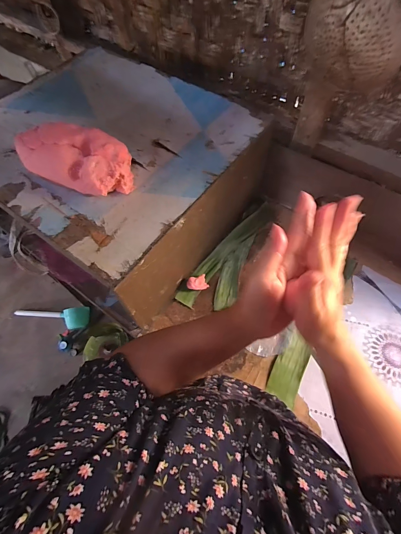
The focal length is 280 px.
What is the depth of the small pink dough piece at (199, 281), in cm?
69.3
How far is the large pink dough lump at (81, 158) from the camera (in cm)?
51.3
